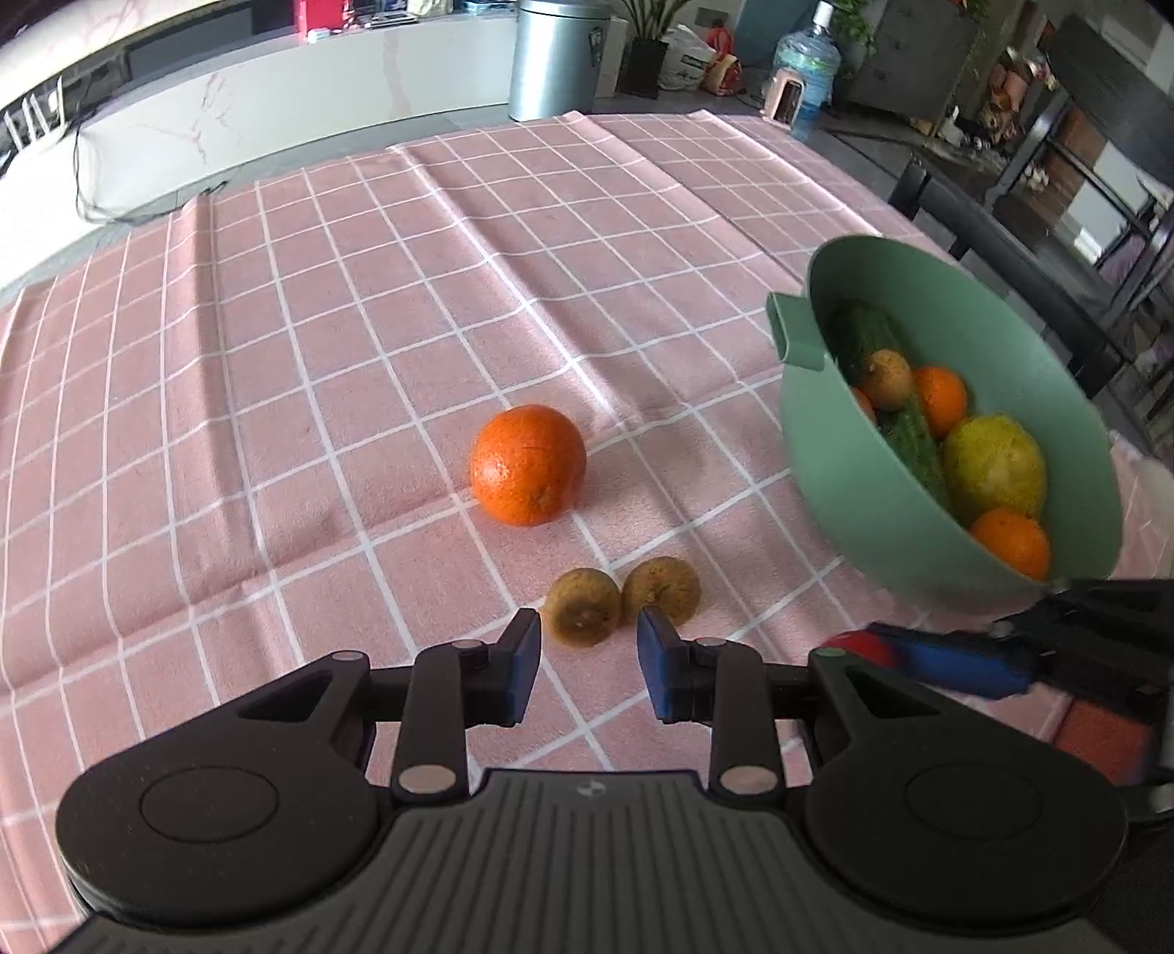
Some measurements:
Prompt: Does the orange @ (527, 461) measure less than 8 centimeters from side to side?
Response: yes

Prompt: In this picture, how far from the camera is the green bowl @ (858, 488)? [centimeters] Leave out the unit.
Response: 16.8

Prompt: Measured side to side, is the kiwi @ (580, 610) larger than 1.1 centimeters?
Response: yes

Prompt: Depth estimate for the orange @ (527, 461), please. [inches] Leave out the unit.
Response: 7.0

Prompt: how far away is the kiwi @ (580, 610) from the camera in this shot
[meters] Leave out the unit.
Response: 0.172

